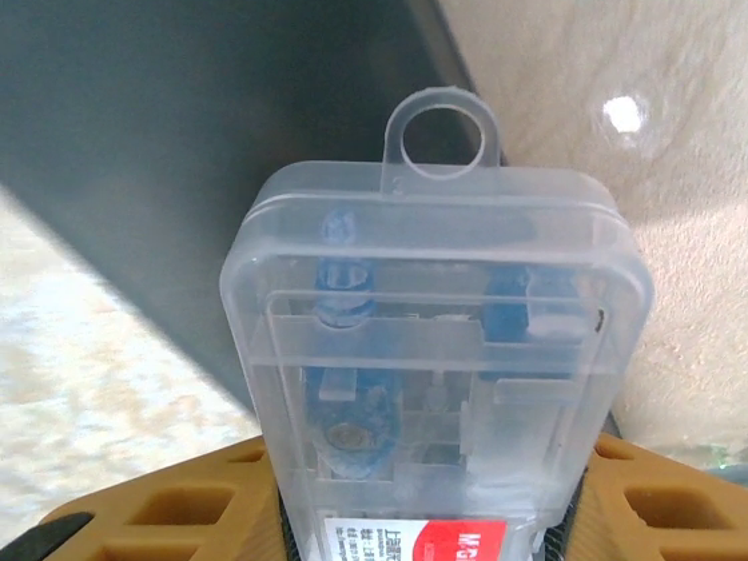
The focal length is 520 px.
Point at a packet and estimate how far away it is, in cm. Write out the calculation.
Pixel: (434, 309)
Edges: (252, 398), (651, 293)
Size in pixels = √((651 - 252)² + (398 - 293)²) = 413 px
Real size ≈ 4.9 cm
Distance = focal length × real size / size in pixels = 520 × 4.9 / 413 = 6.2 cm
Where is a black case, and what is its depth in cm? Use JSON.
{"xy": [172, 120], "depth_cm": 7.1}
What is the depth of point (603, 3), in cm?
8.6
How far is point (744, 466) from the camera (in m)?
0.17
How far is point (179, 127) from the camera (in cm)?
7.2
